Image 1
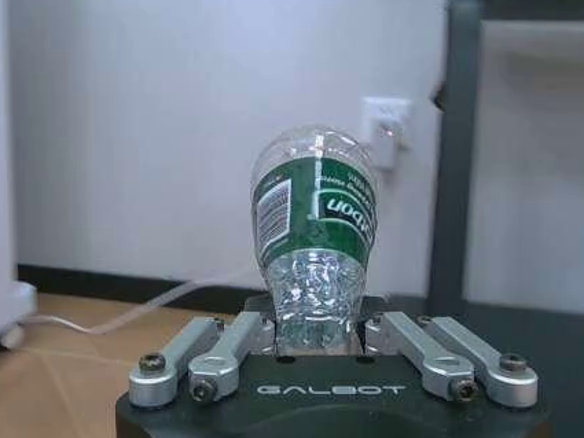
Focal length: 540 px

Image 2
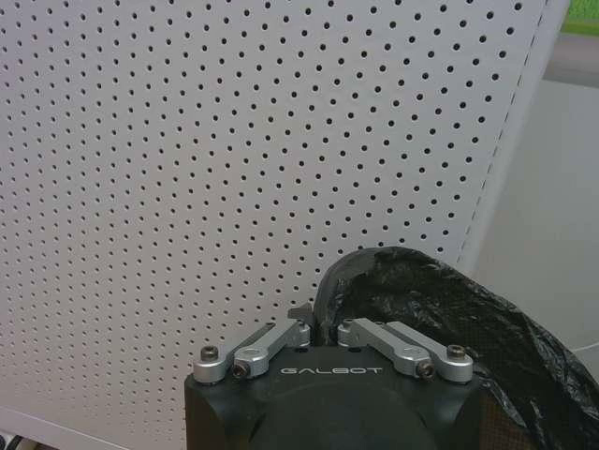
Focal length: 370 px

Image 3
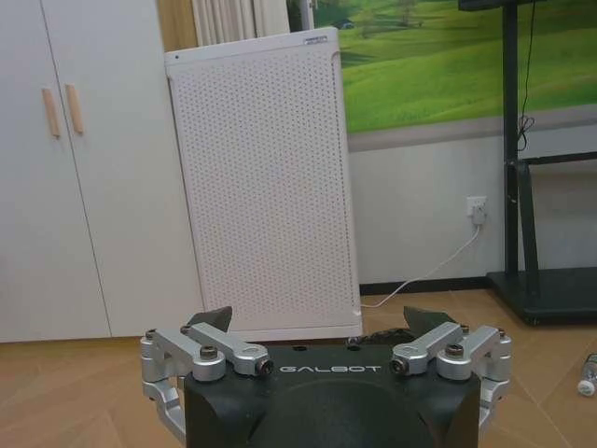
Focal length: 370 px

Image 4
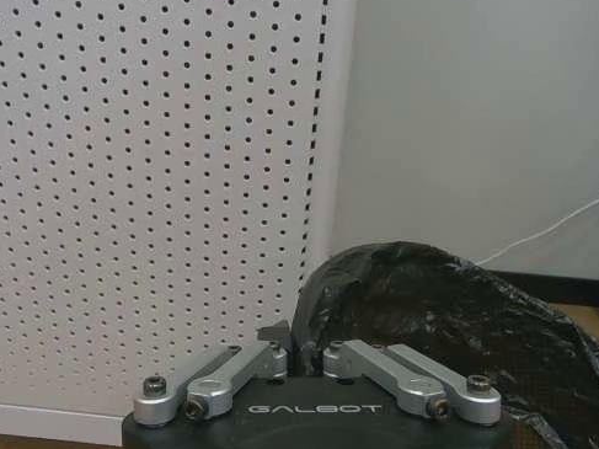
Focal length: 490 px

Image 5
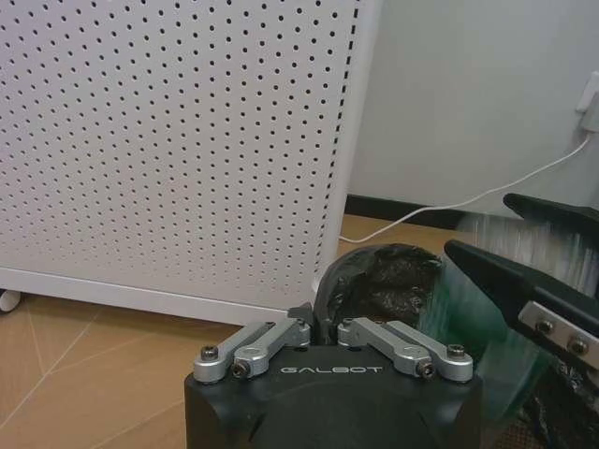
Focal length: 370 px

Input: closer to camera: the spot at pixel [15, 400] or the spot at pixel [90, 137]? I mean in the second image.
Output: The spot at pixel [90, 137] is the nearer one.
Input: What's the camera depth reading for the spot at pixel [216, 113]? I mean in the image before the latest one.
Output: Maybe 38 centimeters.
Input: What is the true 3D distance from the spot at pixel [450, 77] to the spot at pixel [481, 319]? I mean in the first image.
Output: My estimate is 41 centimeters.
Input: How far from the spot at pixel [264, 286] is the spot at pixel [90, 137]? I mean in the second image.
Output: Roughly 25 centimeters.
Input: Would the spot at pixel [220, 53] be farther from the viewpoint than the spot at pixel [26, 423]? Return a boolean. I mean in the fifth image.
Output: False
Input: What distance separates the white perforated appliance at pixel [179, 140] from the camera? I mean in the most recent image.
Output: About 41 centimeters from the camera.
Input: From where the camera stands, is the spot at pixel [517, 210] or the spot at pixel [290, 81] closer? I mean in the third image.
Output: The spot at pixel [290, 81], it seems.
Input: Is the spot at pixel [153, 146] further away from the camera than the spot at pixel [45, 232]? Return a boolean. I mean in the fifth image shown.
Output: False
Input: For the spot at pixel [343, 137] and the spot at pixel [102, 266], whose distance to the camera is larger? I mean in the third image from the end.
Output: The spot at pixel [102, 266] is the farther one.
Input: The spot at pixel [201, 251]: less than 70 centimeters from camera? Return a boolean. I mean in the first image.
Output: False
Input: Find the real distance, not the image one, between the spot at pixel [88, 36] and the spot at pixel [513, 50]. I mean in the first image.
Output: They're about 75 centimeters apart.
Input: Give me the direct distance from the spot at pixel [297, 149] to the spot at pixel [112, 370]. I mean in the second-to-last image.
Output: That's roughly 29 centimeters.
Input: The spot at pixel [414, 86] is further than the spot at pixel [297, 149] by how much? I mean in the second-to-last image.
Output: Around 49 centimeters deeper.
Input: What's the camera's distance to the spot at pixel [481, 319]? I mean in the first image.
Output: The spot at pixel [481, 319] sits about 84 centimeters away.
